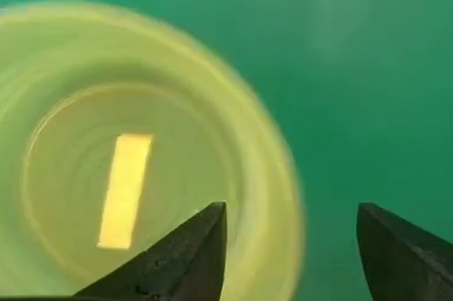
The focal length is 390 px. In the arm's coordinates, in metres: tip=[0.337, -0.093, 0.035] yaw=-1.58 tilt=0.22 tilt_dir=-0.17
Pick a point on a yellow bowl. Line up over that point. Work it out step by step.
Yellow bowl: pixel (53, 172)
Where the gripper would land: (281, 187)
Gap right in the picture ~ -0.087 m
Gap up in the picture ~ 0.007 m
Picture right, in the arm's axes = (cos(yaw), sin(yaw)) = (cos(-1.58), sin(-1.58)) = (-0.009, -1.000)
Picture up, in the arm's axes = (-sin(yaw), cos(yaw)) = (1.000, -0.009)
Move = gap right * picture right + gap up * picture up = -0.087 * (-0.009, -1.000) + 0.007 * (1.000, -0.009) = (0.008, 0.087) m
Goal = tip + move = (0.337, -0.093) + (0.008, 0.087) = (0.345, -0.006) m
Length of the move = sqrt(0.008**2 + 0.087**2) = 0.087 m
Lined up before moving (within 0.02 m)? 0.087 >= 0.02, so no
